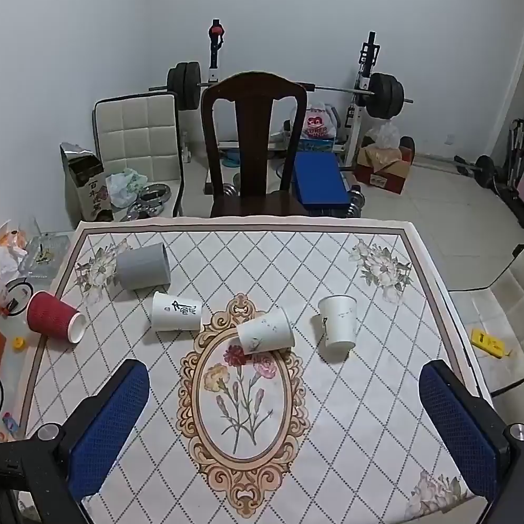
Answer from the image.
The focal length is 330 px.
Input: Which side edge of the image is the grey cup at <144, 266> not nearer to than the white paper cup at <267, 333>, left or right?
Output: Right
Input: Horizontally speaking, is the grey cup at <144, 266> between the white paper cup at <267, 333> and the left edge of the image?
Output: Yes
